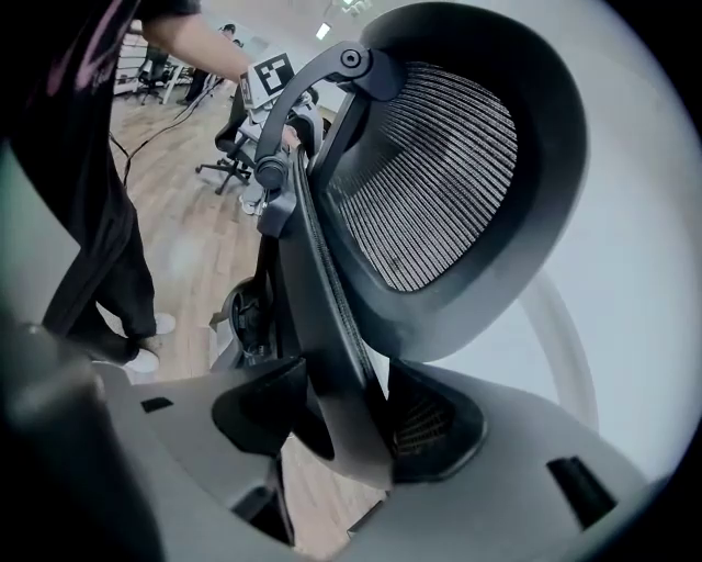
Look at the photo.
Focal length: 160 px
### For this image, determine the depth of the point at (235, 193). Report lengths in cm.
I'd estimate 142.0 centimeters.

### Quick one: depth of the point at (214, 224) in cm?
109.4 centimeters from the camera.

### The point at (215, 242) is how far from the point at (231, 165) in cm?
About 105.0 centimeters.

### Estimate the distance from the camera to the point at (215, 242). Report lengths in cm.
104.2 centimeters or so.

### how far past the point at (222, 288) is the point at (236, 242), depth-wise
Report lengths in cm.
Estimated 25.6 centimeters.

